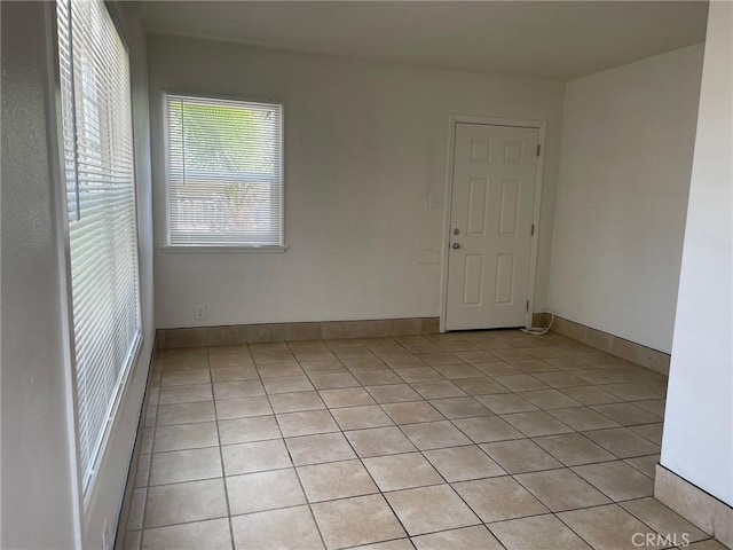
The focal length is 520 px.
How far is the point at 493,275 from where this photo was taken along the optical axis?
5191 millimetres

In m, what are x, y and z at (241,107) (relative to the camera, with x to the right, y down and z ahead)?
(-1.03, -1.38, 4.25)

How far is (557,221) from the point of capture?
17.2 feet

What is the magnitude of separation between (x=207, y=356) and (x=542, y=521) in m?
2.87

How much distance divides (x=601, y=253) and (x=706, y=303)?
8.94 ft

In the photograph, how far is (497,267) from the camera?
17.0ft

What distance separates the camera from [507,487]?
238 cm

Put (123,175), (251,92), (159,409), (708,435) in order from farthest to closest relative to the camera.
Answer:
(251,92) → (159,409) → (123,175) → (708,435)

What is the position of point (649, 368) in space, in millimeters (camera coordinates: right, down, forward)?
(2301, 758, 4191)

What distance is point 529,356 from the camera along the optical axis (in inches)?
174

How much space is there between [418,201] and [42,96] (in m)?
4.05

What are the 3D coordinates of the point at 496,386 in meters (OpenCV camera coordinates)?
(0.92, 0.79, 3.67)

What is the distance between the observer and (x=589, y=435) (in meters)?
2.94

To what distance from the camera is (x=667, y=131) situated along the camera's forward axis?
4.01 meters

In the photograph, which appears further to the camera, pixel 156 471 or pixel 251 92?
pixel 251 92

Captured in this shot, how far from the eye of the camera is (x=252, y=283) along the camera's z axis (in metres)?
4.51

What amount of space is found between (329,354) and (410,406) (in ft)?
3.95

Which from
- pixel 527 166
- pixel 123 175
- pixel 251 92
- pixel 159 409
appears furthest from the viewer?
pixel 527 166

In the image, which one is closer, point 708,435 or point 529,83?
point 708,435

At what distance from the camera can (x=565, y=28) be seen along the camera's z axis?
3494 mm

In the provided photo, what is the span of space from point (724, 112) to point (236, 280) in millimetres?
3576

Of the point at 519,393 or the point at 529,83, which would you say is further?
the point at 529,83

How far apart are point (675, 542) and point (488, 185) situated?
357cm
